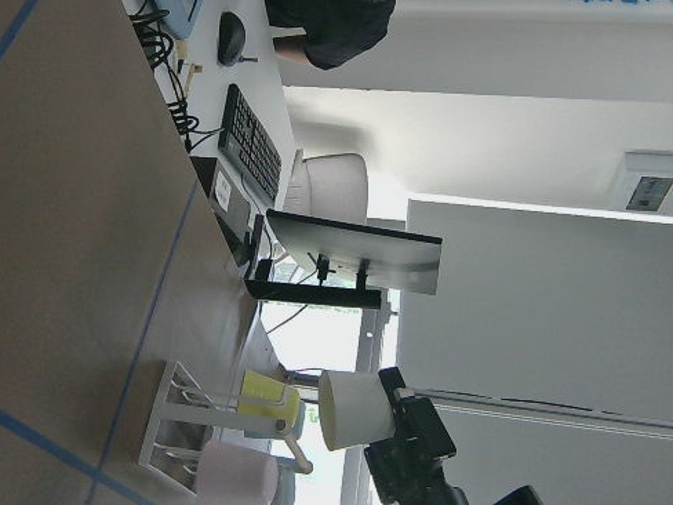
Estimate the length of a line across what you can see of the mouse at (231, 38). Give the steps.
Physical span: about 10.1 cm
Edge pixels: (231, 13), (231, 65)
Span in the image = 65 - 13 = 52 px
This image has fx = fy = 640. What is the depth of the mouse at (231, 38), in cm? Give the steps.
Distance from the camera = focal length * physical span / span in the image = 640 * 10.1 / 52 = 124.3 cm
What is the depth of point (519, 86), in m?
2.367
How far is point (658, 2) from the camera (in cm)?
231.2
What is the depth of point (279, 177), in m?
1.690
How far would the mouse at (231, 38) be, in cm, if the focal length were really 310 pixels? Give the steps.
Distance from the camera = focal length * physical span / span in the image = 310 * 10.1 / 52 = 60.2 cm
